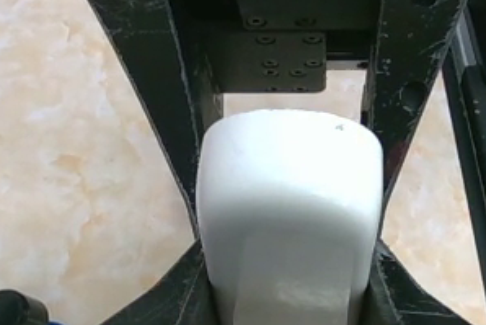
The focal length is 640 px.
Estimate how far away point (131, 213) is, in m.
0.419
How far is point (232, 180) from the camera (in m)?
0.095
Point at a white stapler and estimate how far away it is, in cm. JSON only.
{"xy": [287, 268], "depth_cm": 10.5}
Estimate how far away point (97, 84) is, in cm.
48.8
